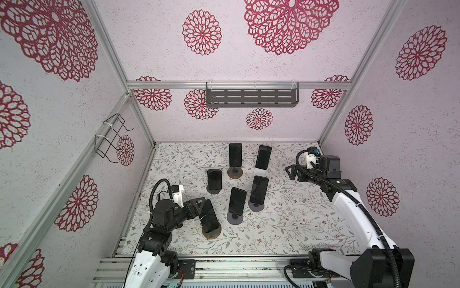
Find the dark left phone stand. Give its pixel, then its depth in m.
(211, 189), 0.961 m
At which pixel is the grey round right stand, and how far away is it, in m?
(255, 207), 0.937 m
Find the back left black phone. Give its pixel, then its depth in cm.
(235, 148), 96.4 cm
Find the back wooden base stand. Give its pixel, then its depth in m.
(234, 172), 1.074 m
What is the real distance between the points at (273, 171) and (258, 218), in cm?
31.6
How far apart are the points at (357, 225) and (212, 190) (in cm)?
65.5
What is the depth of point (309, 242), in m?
0.825
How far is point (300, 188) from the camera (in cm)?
101.3
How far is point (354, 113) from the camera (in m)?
0.964
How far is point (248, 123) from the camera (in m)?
1.181
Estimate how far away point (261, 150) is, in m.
1.214
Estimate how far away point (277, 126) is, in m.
1.198
